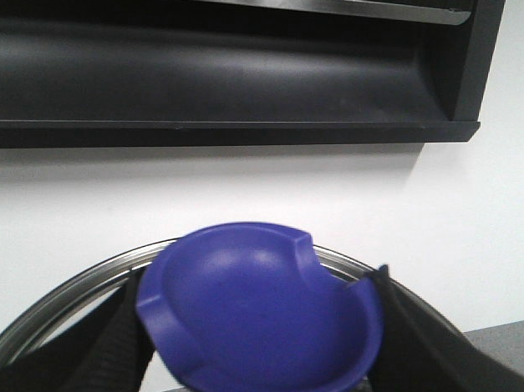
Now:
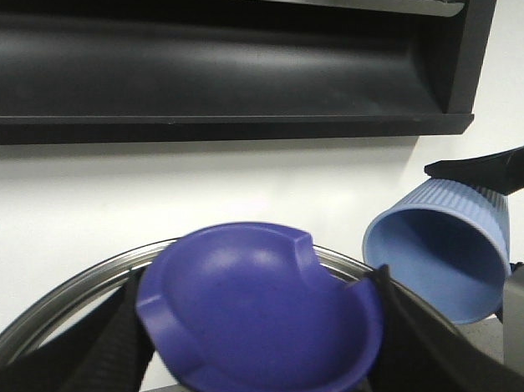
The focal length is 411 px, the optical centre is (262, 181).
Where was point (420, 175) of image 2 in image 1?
[425, 182]
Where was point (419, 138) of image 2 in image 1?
[425, 145]
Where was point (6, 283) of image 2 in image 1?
[11, 286]
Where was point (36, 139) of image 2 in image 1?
[42, 144]
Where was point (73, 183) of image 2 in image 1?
[79, 187]
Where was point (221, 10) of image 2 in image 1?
[227, 17]
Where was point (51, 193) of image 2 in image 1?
[57, 196]
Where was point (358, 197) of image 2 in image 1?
[362, 203]
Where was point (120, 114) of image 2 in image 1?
[126, 120]
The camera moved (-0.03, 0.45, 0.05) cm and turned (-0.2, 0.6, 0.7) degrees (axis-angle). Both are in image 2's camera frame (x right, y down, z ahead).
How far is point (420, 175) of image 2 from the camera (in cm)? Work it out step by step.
Same point in image 1: (425, 182)
Lens distortion: small
Corrected for the turn = (425, 182) rotated by (0.2, -0.6, -0.7) degrees = (420, 179)
Shift in y = 179 − 175 = 4 px, too small to triangulate
Depth by eye ≈ 53.5 cm
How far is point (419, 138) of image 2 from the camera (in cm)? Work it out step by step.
Same point in image 1: (425, 145)
Lens distortion: small
Corrected for the turn = (425, 145) rotated by (0.2, -0.6, -0.7) degrees = (420, 142)
Shift in y = 142 − 138 = 4 px, too small to triangulate
Depth by eye ≈ 52.2 cm
